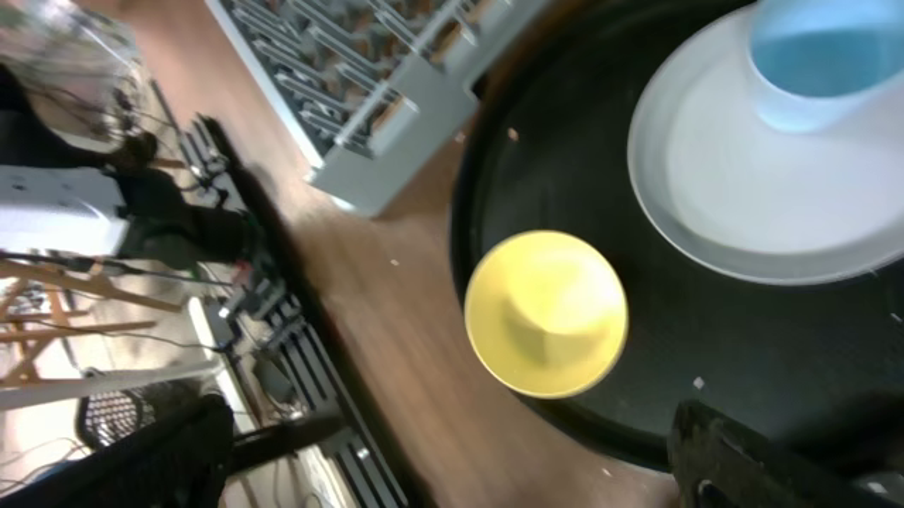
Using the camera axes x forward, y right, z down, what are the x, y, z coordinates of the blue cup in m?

0.273, 0.228, -0.126

